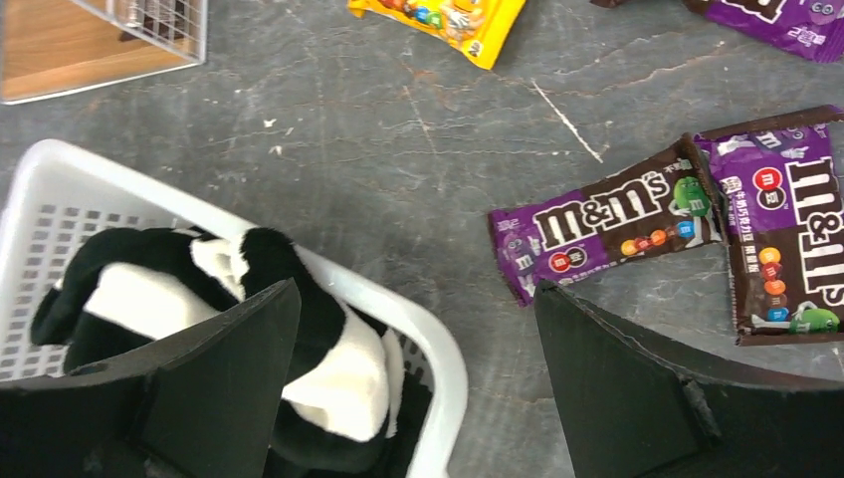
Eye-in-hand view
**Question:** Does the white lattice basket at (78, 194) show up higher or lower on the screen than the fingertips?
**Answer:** higher

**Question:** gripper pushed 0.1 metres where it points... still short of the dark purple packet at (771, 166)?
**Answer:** no

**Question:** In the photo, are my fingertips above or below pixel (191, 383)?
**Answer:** above

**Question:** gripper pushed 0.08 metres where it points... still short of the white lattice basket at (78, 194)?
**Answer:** yes

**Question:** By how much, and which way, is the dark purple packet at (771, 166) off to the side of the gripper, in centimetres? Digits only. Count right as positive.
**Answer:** +17.2

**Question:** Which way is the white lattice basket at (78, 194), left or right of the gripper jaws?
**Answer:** left

